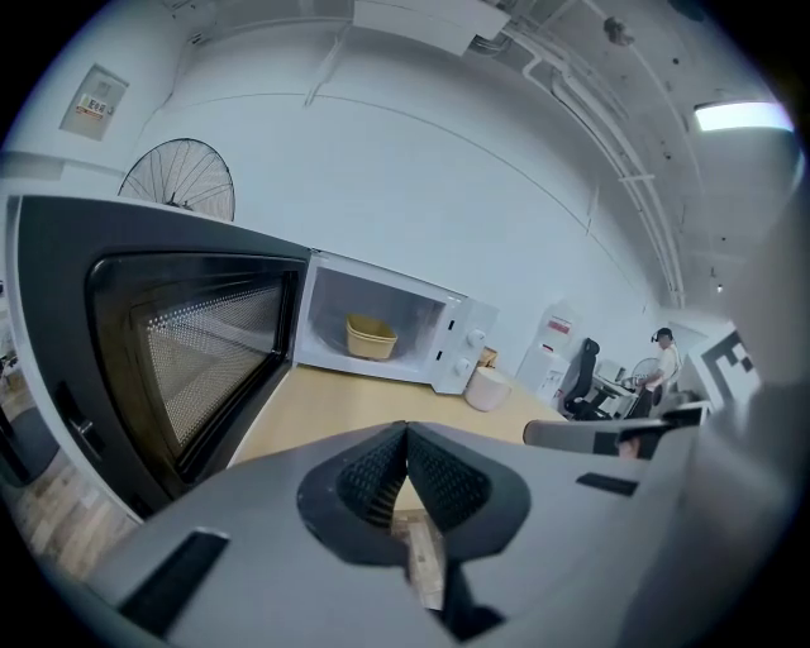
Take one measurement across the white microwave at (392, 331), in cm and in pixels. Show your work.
True size: about 24.4 cm
Opposite edges: (382, 378), (406, 275)
Size in the image = sqrt((406 - 382)^2 + (378 - 275)^2) = 106 px
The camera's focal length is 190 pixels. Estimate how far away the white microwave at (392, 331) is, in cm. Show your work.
Depth = focal length * true size / size in the image = 190 * 24.4 / 106 = 43.7 cm
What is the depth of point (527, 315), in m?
1.459
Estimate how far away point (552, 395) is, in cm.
147.2
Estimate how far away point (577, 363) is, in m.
1.718
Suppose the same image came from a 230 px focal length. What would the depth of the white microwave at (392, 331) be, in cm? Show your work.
Depth = focal length * true size / size in the image = 230 * 24.4 / 106 = 52.9 cm
